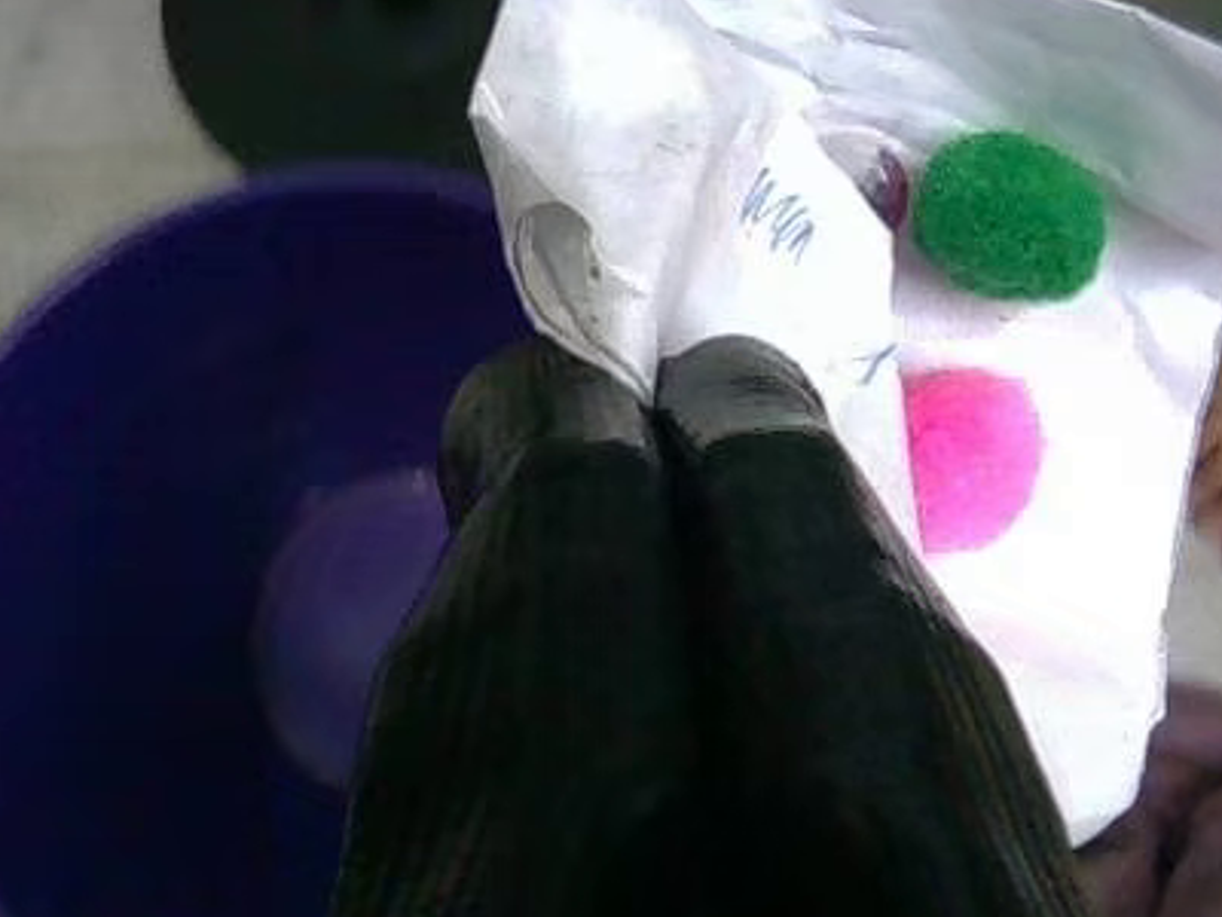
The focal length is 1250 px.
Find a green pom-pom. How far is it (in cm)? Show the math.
Pixel: (1006, 209)
Endpoints: (914, 215), (1104, 215)
Size in pixels = 1104 − 914 = 190 px
True size ≈ 2.1 cm
Distance = focal length × true size / size in pixels = 1250 × 2.1 / 190 = 13.8 cm
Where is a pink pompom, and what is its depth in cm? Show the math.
Pixel: (973, 417)
Endpoints: (968, 371), (987, 541)
Size in pixels = √((987 − 968)² + (541 − 371)²) = 171 px
True size ≈ 1.9 cm
Distance = focal length × true size / size in pixels = 1250 × 1.9 / 171 = 13.9 cm
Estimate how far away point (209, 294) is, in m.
0.430
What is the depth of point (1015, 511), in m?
0.137
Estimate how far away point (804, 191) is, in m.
0.127
